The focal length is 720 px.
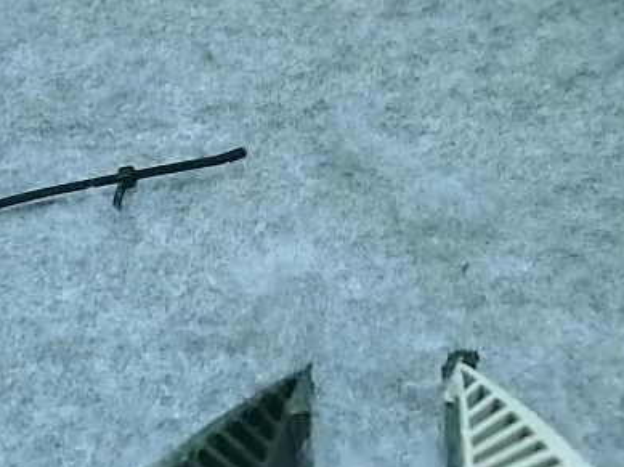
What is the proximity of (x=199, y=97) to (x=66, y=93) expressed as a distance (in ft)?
0.143

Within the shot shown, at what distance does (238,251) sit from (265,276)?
1.1 centimetres

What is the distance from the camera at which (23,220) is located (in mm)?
207

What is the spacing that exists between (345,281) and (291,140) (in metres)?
0.045

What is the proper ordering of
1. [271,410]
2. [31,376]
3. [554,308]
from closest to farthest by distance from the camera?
[271,410], [554,308], [31,376]

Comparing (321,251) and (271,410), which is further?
(321,251)

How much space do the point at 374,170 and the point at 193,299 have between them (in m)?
0.057

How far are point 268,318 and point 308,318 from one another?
0.010 metres

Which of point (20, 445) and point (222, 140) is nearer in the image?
point (20, 445)

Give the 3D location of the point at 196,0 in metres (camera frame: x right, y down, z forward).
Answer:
(-0.035, -0.070, 0.227)

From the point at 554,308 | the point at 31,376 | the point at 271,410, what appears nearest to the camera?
the point at 271,410

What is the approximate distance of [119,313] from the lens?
18.6 cm

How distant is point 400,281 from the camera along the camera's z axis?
0.564 ft

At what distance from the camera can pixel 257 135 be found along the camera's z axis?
0.200 meters

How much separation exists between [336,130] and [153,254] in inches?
2.30

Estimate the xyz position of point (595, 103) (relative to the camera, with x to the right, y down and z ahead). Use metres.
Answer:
(0.070, -0.032, 0.180)

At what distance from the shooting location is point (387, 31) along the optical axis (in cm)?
20.4

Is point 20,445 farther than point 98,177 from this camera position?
No

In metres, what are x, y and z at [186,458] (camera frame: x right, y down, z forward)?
(-0.019, 0.033, 0.106)

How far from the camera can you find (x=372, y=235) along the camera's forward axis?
7.04 inches

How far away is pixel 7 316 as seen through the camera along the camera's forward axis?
0.194 m

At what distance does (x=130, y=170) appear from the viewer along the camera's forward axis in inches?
7.87

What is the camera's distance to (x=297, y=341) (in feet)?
0.563
